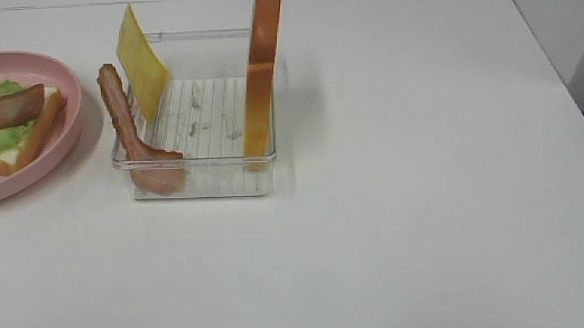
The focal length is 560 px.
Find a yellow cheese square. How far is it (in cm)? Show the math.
Position in the image: (142, 62)
Opposite edges: (124, 15), (159, 105)
Apparent size = sqrt((159 - 124)^2 + (105 - 15)^2) = 97 px
Actual size: about 8.9 cm
Depth = focal length * actual size / apparent size = 560 * 8.9 / 97 = 51.4 cm
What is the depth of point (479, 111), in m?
0.526
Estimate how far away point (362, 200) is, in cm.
46.5
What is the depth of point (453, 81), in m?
0.558
